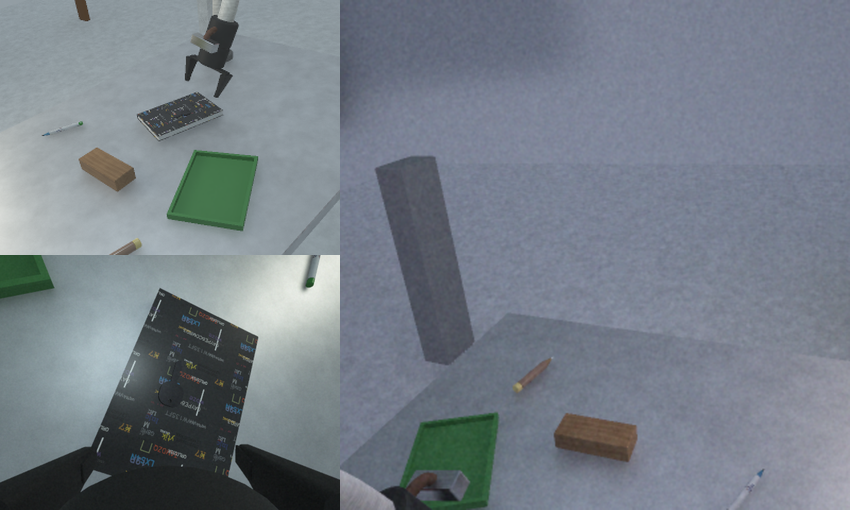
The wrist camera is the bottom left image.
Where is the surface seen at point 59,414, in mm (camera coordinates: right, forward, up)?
(-105, 180, -30)

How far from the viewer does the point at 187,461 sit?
0.189 meters

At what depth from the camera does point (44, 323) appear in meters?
0.193

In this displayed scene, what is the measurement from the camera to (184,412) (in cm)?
19.9

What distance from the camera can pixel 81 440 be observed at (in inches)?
7.12

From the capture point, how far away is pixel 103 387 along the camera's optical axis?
0.196 metres

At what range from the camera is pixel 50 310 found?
197 millimetres

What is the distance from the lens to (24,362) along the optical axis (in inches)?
7.12

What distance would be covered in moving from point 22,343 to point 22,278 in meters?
0.063

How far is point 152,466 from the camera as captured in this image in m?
0.179

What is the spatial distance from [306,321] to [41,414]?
372 millimetres

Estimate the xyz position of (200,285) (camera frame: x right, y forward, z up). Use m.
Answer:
(0.040, 0.258, 0.130)

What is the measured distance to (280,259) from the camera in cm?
31.4

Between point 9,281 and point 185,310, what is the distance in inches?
6.96

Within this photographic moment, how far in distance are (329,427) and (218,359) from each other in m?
0.189

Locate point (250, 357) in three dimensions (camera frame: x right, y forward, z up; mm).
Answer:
(98, 237, 31)

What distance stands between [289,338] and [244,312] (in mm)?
77
